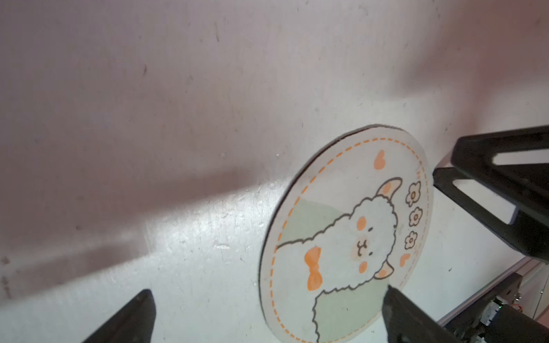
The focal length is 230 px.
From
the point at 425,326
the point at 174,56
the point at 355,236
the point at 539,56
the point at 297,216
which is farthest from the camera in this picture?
the point at 539,56

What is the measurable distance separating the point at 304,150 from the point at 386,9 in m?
0.092

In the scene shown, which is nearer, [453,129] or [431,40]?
[431,40]

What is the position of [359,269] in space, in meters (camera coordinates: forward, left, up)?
(0.196, -0.070, -0.077)

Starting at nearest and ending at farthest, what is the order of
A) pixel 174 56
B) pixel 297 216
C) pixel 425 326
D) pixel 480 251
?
pixel 425 326, pixel 174 56, pixel 297 216, pixel 480 251

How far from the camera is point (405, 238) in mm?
217

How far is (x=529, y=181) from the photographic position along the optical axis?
0.375ft

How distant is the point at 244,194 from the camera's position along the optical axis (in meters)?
0.127

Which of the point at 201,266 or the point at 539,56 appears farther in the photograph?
the point at 539,56

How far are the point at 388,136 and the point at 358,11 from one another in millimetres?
80

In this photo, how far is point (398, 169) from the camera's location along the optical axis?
18.6 cm

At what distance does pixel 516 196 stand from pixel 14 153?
216mm

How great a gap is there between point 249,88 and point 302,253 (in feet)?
0.349

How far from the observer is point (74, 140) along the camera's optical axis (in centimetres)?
8.6

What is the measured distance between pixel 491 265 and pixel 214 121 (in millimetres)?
442

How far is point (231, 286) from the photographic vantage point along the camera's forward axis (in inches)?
5.44

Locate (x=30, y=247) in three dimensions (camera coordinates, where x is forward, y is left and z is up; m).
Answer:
(0.087, 0.097, -0.028)

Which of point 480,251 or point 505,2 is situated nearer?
point 505,2

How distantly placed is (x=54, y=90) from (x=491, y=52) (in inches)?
11.78

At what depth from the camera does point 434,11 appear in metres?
0.160

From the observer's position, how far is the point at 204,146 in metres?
0.110

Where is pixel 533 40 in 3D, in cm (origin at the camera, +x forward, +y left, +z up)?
(23.3, -24.8, 11.7)

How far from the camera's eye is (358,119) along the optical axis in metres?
0.153
